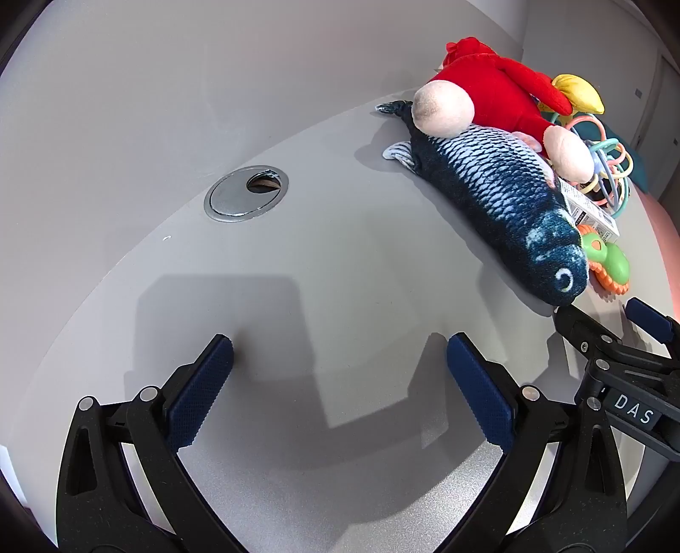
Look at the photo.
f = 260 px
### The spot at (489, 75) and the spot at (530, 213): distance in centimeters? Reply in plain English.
The segment joining the spot at (489, 75) and the spot at (530, 213) has a length of 12.0 cm.

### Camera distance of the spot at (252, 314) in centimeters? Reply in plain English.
Along the camera's viewing axis, the spot at (252, 314) is 13.0 cm out.

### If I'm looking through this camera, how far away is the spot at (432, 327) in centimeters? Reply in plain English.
The spot at (432, 327) lies at roughly 12.3 cm from the camera.

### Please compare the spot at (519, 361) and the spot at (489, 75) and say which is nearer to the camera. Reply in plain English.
Out of the spot at (519, 361) and the spot at (489, 75), closest to the camera is the spot at (519, 361).

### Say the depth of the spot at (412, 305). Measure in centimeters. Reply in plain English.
The range from the camera to the spot at (412, 305) is 13.0 cm.

